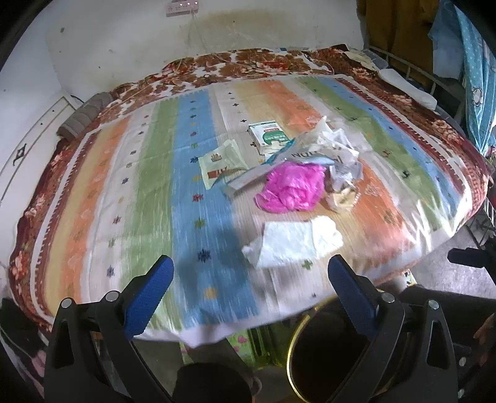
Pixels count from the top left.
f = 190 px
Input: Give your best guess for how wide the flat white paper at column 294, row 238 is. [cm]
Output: 6.3 centimeters wide.
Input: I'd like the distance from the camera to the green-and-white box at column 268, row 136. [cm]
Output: Estimated at 40.5 centimeters.
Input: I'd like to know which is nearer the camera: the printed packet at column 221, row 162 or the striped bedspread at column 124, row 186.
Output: The printed packet is in front.
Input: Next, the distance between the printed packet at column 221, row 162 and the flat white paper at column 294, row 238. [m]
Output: 0.177 meters
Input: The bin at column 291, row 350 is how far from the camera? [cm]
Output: I'd say 23.0 centimeters.
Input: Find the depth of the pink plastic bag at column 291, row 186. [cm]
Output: I'd say 26.8 centimeters.
